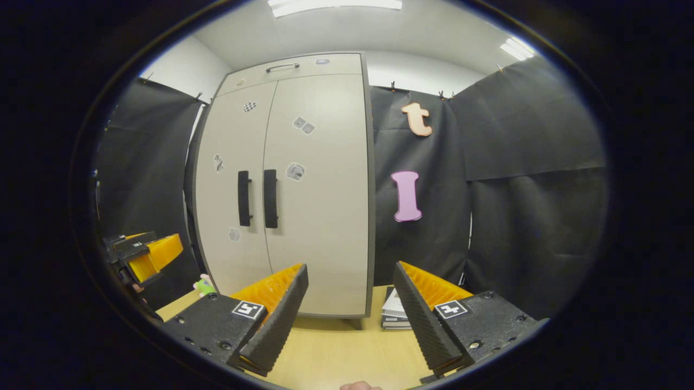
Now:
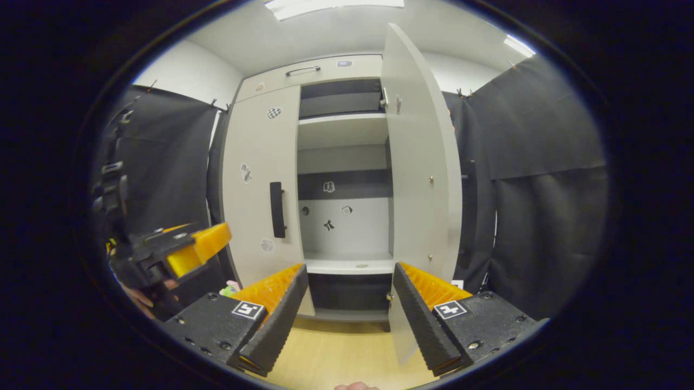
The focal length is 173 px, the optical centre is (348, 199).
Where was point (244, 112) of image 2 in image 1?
[223, 105]
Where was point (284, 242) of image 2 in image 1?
[250, 232]
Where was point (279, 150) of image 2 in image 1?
[250, 142]
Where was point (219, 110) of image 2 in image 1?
[203, 104]
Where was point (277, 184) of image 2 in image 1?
[245, 173]
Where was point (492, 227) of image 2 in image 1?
[467, 228]
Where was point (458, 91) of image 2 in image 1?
[440, 93]
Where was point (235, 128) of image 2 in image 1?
[212, 120]
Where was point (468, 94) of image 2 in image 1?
[450, 96]
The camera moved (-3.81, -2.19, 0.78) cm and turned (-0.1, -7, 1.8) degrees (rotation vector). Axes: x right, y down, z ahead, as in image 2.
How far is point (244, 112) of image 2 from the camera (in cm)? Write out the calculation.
Same point in image 1: (223, 105)
Lens distortion: too large to triangulate
Estimated depth: about 40.4 cm
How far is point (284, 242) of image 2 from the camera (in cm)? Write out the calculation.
Same point in image 1: (250, 232)
Lens distortion: too large to triangulate
Estimated depth: about 41.4 cm
